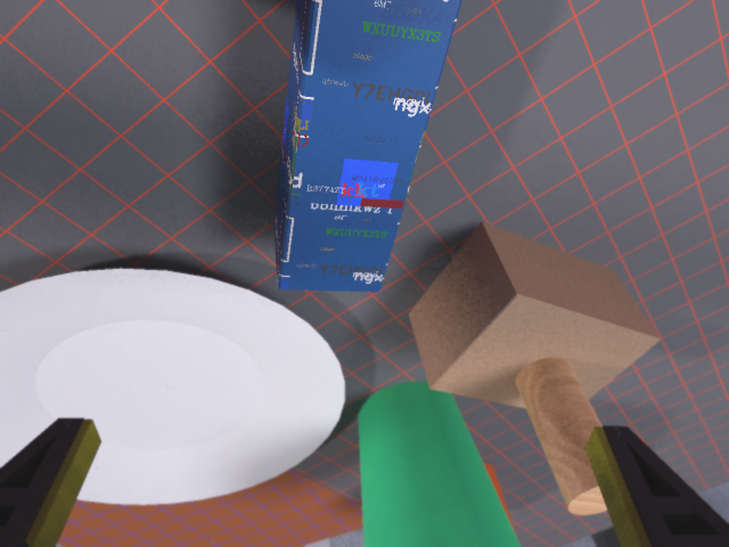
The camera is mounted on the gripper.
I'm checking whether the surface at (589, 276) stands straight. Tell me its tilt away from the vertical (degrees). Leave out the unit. 0
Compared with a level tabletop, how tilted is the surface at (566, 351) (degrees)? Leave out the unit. 0
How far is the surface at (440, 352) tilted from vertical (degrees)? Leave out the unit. 0
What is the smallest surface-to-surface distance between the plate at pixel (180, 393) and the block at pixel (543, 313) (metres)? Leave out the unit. 0.036
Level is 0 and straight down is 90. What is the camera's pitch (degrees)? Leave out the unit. 46
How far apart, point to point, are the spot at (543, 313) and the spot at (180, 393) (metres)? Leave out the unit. 0.172
